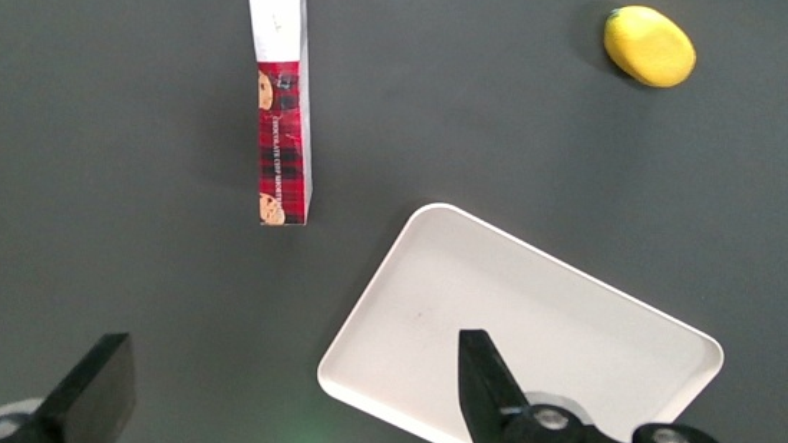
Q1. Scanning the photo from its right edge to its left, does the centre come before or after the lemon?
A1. after

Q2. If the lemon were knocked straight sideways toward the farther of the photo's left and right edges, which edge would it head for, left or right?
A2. left

